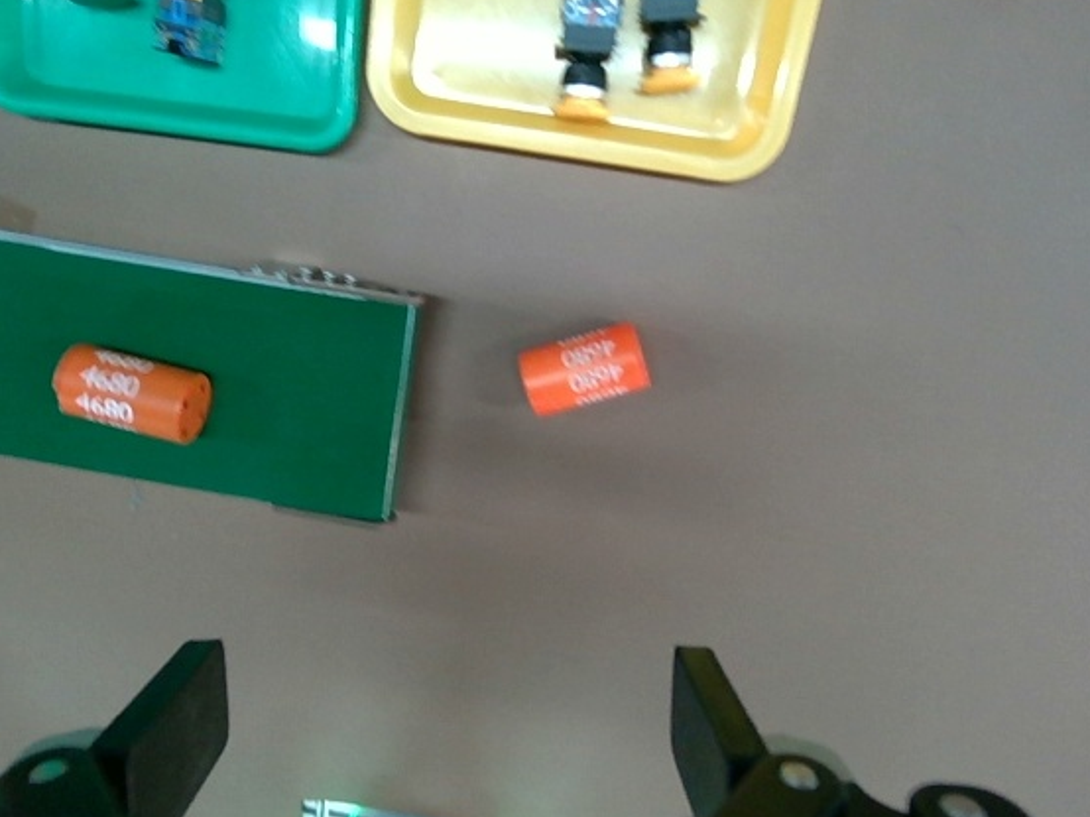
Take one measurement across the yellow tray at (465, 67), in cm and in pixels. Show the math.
True size ≈ 26.7 cm
Edges: (370, 46), (809, 46)
Size in pixels = 809 - 370 = 439 px
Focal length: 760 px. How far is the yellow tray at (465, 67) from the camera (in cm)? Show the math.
Depth = focal length × true size / size in pixels = 760 × 26.7 / 439 = 46.2 cm
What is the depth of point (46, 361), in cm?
49.4
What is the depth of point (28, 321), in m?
0.488
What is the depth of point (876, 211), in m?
0.502
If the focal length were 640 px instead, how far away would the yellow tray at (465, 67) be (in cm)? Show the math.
Depth = focal length × true size / size in pixels = 640 × 26.7 / 439 = 38.9 cm
